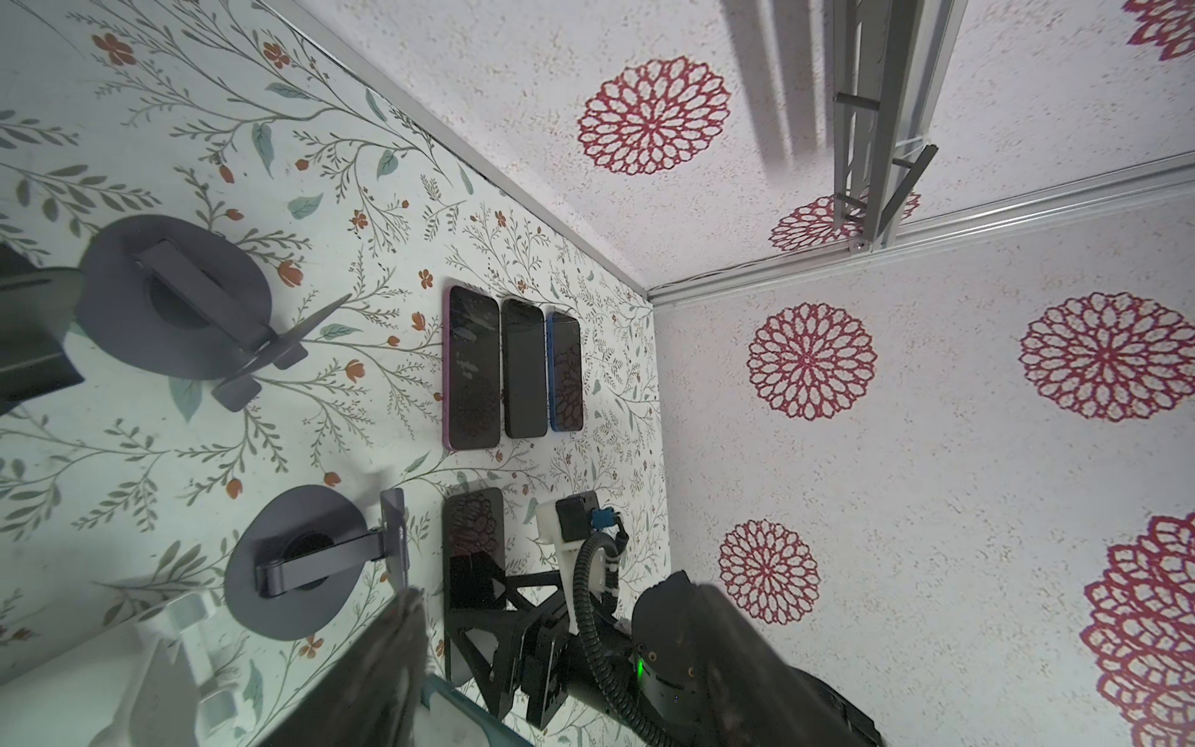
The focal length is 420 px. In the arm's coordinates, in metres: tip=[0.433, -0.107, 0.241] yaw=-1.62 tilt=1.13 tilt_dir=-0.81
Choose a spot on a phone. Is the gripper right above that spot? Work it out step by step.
Phone: pixel (524, 359)
Going straight down, the gripper lands at: (185, 541)
Error right in the image ≈ 0.277 m
Error up in the image ≈ 0.157 m
Image right, in the arm's axes = (cos(yaw), sin(yaw)) = (cos(-1.62), sin(-1.62)) = (-0.049, -0.999)
Image up, in the arm's axes = (-sin(yaw), cos(yaw)) = (0.999, -0.049)
Move = error right × image right + error up × image up = 0.277 × (-0.049, -0.999) + 0.157 × (0.999, -0.049) = (0.143, -0.284) m
Goal = tip + move = (0.433, -0.107) + (0.143, -0.284) = (0.576, -0.391) m
Distance to move = √(0.143² + (-0.284)²) = 0.318 m
Lined up (within 0.02 m)? 0.318 ≥ 0.02, so no
